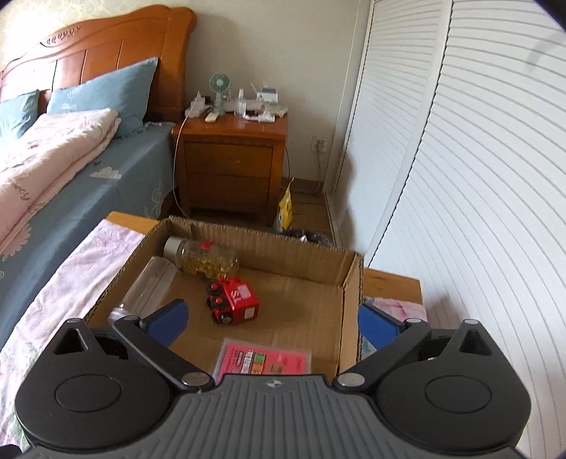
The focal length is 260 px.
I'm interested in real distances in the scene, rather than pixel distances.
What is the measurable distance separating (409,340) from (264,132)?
1.019m

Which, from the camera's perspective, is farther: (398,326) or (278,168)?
(278,168)

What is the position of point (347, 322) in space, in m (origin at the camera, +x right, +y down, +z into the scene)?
(0.080, 0.089, 0.272)

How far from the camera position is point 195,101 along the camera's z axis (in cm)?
105.6

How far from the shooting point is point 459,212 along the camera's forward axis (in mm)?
392

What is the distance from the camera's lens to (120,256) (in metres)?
0.361

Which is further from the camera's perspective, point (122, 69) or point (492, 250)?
point (122, 69)

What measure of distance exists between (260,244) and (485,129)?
41.7 cm

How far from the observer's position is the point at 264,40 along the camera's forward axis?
3.354ft

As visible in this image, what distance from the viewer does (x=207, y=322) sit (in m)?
0.284

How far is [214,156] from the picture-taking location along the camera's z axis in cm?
104.9

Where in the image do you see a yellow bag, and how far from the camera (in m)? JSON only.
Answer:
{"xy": [286, 209], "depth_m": 0.988}

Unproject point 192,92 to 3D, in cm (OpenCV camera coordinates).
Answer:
(-42.6, -78.4, 117.8)

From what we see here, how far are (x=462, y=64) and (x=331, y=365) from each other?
0.572 m

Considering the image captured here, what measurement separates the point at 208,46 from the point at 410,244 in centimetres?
127.2

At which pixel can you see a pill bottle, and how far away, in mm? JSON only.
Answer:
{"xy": [206, 259], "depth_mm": 311}

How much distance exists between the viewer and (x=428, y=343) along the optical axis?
0.076 meters

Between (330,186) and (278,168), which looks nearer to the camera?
(278,168)

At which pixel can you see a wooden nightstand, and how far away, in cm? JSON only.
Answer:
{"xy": [231, 166], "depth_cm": 108.0}

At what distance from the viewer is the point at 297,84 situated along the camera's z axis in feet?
3.872
